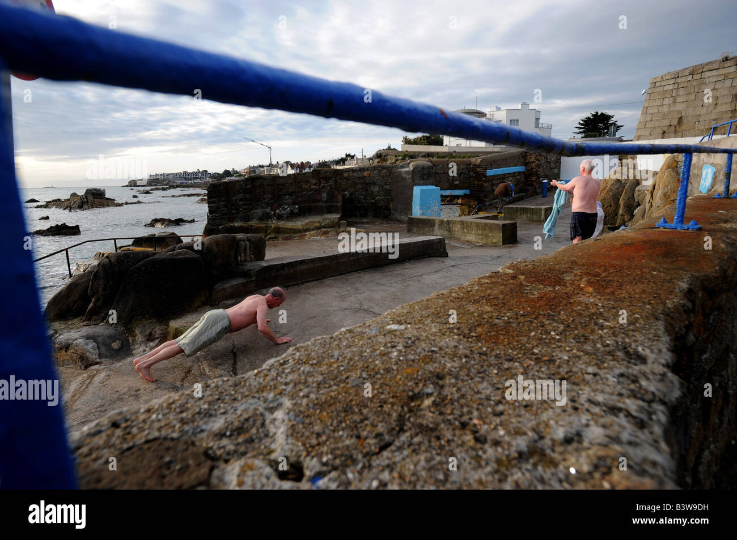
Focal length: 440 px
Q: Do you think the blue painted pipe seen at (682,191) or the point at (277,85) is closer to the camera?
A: point at (277,85)
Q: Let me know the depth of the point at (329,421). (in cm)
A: 201.1
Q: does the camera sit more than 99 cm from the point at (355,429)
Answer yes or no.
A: yes
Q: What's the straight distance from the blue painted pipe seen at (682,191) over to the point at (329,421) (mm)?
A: 4121
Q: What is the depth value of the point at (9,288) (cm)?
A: 158.2
